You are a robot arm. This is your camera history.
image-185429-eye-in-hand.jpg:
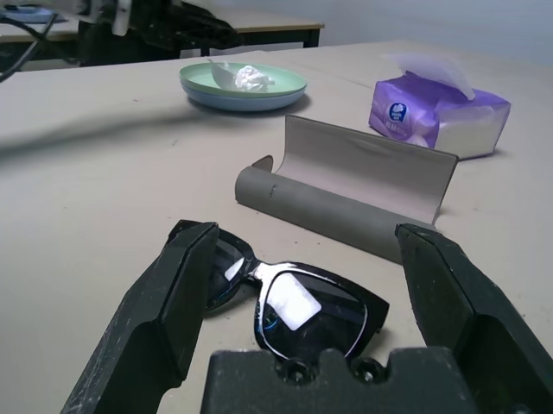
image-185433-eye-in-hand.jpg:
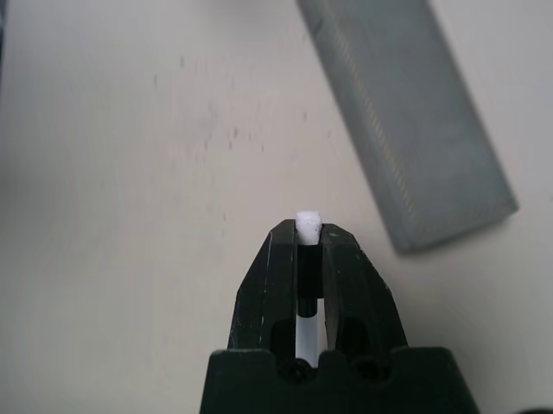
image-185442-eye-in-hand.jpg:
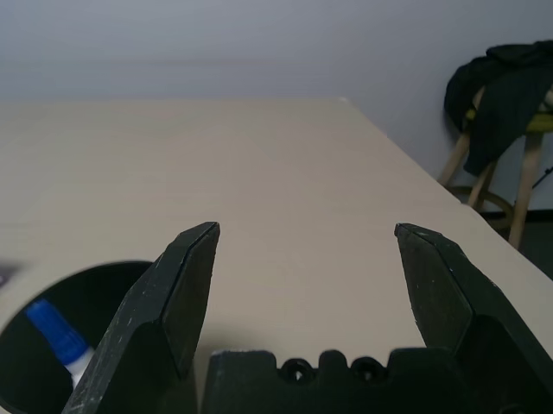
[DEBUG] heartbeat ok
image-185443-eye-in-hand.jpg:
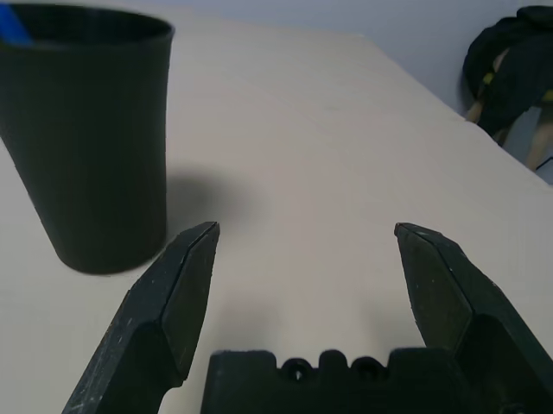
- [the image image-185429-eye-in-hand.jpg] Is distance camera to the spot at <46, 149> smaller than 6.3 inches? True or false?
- false
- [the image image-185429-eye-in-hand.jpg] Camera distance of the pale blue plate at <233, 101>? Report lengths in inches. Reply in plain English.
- Roughly 17.2 inches.
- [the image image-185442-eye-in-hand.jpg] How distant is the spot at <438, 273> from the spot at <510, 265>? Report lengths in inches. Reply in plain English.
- Estimated: 13.7 inches.
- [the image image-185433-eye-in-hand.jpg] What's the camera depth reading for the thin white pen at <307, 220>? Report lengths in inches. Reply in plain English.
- Maybe 4.6 inches.
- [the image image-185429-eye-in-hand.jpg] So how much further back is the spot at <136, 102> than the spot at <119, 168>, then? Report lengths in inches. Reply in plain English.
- 6.3 inches.
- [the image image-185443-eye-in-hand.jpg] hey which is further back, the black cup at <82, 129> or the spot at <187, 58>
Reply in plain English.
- Probably the spot at <187, 58>.
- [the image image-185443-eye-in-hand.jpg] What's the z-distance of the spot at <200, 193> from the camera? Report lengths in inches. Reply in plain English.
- It's roughly 9.6 inches from the lens.
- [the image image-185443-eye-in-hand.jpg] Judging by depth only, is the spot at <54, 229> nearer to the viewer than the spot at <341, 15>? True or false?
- true
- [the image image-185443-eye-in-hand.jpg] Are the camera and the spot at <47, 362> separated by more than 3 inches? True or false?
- true
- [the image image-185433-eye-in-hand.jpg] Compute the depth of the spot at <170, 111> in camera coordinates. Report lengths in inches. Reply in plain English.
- Roughly 7.4 inches from the viewpoint.
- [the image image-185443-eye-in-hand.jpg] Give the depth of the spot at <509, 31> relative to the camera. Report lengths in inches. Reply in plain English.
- It's roughly 45.2 inches from the lens.
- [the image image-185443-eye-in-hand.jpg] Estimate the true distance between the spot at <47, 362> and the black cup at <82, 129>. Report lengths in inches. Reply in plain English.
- My estimate is 3.8 inches.
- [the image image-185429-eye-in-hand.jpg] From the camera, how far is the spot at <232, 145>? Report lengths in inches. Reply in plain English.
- Somewhere near 14.6 inches.
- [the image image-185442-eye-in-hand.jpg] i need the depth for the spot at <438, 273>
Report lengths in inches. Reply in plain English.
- About 3.8 inches.
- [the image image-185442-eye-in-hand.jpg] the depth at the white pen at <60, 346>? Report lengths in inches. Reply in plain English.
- 6.0 inches.
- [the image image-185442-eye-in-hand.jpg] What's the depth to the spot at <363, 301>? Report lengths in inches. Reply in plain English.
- Depth: 12.5 inches.
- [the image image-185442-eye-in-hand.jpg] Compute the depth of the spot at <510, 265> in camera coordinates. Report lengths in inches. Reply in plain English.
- It's roughly 14.5 inches from the lens.
